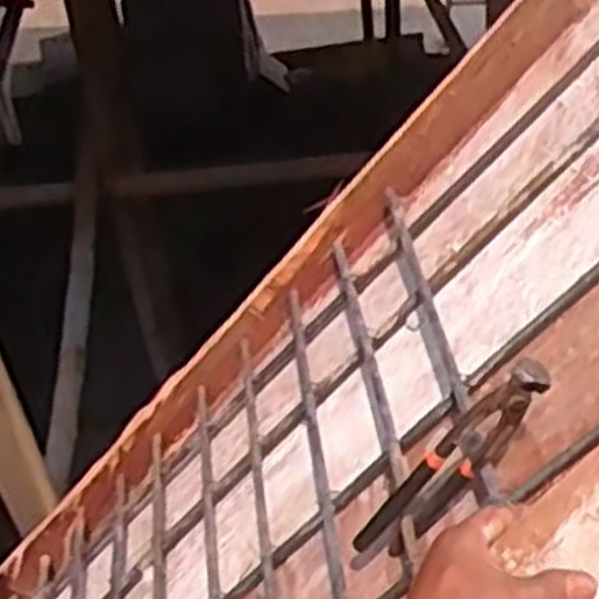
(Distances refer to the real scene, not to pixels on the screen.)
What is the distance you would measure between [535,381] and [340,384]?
1.213 ft

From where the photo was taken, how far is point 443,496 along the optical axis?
79.3 cm

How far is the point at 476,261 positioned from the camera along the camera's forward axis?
944mm

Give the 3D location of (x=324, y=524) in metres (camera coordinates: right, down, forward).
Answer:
(0.023, 0.202, 0.915)

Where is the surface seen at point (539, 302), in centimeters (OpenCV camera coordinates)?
(20.0, 0.3, 83.2)

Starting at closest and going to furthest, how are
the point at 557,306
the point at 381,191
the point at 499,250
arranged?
1. the point at 557,306
2. the point at 499,250
3. the point at 381,191

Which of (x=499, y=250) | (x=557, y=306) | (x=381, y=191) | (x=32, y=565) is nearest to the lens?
(x=557, y=306)

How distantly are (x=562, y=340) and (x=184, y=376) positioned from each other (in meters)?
0.60

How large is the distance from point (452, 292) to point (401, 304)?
0.296 feet

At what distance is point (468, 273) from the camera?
94.5 cm

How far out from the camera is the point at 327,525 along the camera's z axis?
91.3cm

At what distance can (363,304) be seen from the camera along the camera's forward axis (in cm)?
107.4

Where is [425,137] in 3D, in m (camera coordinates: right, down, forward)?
(0.136, -0.174, 1.083)

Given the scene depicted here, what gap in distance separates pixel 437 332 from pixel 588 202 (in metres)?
0.18

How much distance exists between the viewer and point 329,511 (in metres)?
0.92

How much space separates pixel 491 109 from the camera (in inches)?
41.70

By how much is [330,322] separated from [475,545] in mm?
553

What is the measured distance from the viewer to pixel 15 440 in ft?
6.03

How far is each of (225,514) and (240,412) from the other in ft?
0.45

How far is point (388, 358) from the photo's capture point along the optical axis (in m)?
0.99

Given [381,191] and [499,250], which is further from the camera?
[381,191]
